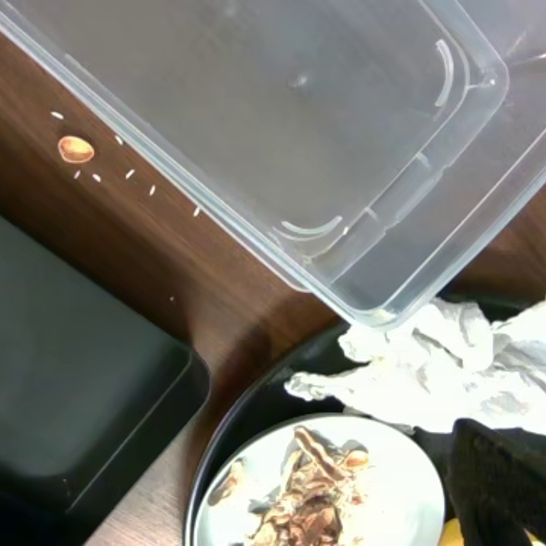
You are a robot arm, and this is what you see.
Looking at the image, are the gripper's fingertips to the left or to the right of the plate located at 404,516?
left
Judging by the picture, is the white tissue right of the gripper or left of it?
right
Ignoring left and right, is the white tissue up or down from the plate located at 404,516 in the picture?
up
